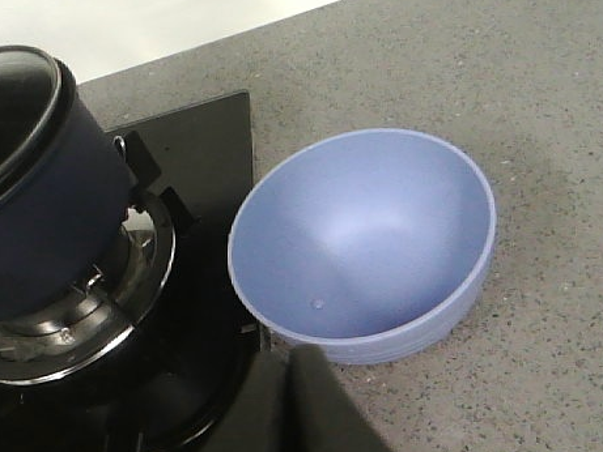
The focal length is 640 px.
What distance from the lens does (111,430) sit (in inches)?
15.47

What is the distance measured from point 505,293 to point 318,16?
1.180 feet

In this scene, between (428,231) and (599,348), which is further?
(428,231)

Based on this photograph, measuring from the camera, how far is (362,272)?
408 mm

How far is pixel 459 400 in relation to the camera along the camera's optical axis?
34.9 cm

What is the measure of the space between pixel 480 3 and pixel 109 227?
1.229 feet

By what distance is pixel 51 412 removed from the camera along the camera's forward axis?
41.5 centimetres

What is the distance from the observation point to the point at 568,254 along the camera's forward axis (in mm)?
385

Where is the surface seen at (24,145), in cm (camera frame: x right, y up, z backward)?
(-15.3, 4.4, -35.3)

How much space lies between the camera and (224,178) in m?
0.514

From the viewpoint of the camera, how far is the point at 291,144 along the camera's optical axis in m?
0.521

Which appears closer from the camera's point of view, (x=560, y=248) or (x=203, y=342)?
(x=560, y=248)

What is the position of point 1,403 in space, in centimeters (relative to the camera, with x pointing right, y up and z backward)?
(-20.1, -11.9, -43.0)

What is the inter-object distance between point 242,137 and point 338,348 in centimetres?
27.4

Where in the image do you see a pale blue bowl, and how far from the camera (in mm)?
[370, 243], 418 mm

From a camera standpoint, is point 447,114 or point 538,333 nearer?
point 538,333

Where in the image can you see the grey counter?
[573,94]

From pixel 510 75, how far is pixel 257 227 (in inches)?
9.74

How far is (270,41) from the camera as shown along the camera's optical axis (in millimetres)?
622
